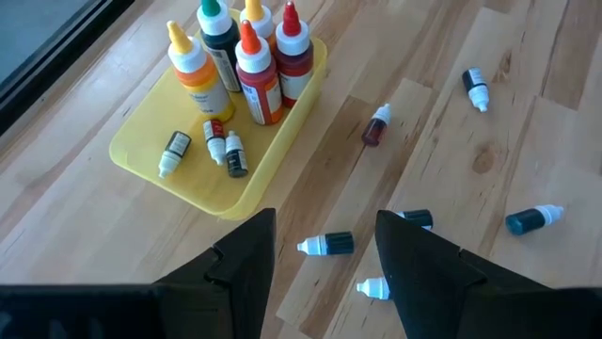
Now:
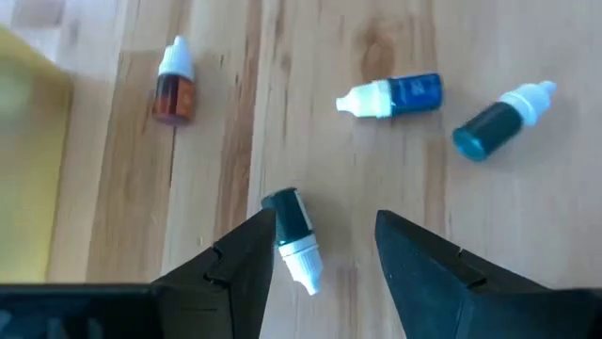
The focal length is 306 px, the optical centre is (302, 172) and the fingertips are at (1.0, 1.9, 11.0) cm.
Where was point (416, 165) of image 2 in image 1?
[483, 222]
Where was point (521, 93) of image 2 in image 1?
[547, 208]
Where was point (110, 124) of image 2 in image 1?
[330, 127]
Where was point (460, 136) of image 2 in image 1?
[511, 219]
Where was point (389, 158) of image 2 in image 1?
[471, 212]
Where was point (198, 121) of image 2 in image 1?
[379, 147]
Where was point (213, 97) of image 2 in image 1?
[390, 139]
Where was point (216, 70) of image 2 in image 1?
[397, 127]
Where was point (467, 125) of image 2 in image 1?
[516, 214]
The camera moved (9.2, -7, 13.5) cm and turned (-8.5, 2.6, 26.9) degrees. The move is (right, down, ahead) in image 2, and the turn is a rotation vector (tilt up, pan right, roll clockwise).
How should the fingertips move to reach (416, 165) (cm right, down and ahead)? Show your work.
In image 1: (483, 222)
Lens distortion: small
Without the rotation = (483, 222) rotated by (8.5, -2.6, -26.9) degrees = (459, 95)
Shift in y = 95 − 165 = -70 px
Pixels from centre = 95 − 172 = -77 px
Depth = (focal length × move down − pixels from centre × move ahead) / shift = (306 × (-7) − (-77) × 13.5) / (-70) = (-2142 − (-1039.5)) / (-70) = -1102.5 / (-70) = 15.8 cm
Right of the camera = (x − centre x) × depth / focal length = (416 − 302) × 15.8 / 306 = 5.9 cm
Down from the camera = (y − centre y) × depth / focal length = (165 − 172) × 15.8 / 306 = -0.4 cm
Offset = (right, down, depth) − fingertips = (5.9, -0.4, 15.8) − (1.0, 1.9, 11.0) = (4.9, -2.3, 4.8) cm
Would closing now pinch that exact spot? no
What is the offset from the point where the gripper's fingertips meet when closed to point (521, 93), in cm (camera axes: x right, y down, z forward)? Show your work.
In image 1: (547, 208)
Lens distortion: small
Without the rotation = (547, 208) rotated by (8.5, -2.6, -26.9) degrees = (510, 54)
Shift in y = 54 − 93 = -39 px
Pixels from centre = 54 − 172 = -118 px
Depth = (focal length × move down − pixels from centre × move ahead) / shift = (306 × (-7) − (-118) × 13.5) / (-39) = (-2142 − (-1593)) / (-39) = -549 / (-39) = 14.1 cm
Right of the camera = (x − centre x) × depth / focal length = (521 − 302) × 14.1 / 306 = 10.1 cm
Down from the camera = (y − centre y) × depth / focal length = (93 − 172) × 14.1 / 306 = -3.6 cm
Offset = (right, down, depth) − fingertips = (10.1, -3.6, 14.1) − (1.0, 1.9, 11.0) = (9.1, -5.5, 3.1) cm
Would closing now pinch that exact spot? no
